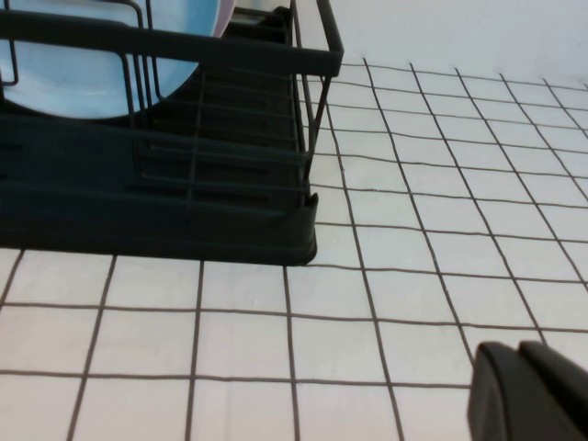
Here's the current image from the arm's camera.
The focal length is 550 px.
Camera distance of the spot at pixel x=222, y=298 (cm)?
Maybe 26.2 cm.

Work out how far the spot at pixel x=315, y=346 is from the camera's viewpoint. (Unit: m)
0.251 m from the camera.

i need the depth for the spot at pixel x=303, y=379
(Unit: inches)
It's 9.4 in away.

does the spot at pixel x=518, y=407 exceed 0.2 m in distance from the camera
No.

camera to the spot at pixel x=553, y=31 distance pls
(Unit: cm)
I'd say 47.1 cm.

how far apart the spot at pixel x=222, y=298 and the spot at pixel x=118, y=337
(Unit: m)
The distance is about 0.050 m.

